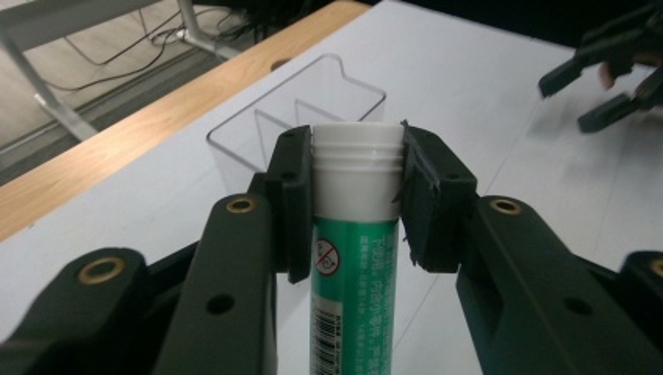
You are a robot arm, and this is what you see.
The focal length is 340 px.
Relative to pixel (17, 246), pixel (49, 124) is further back by 1.067 metres.
Between pixel (204, 119) and pixel (396, 178), the more distant from the lens is pixel (204, 119).
Between pixel (55, 239) and pixel (635, 147), the lens is nearest to pixel (55, 239).
The estimated distance from pixel (635, 147) to pixel (396, 178) is 0.393 metres.
The camera sees pixel (288, 221) at a depth of 0.082 metres.
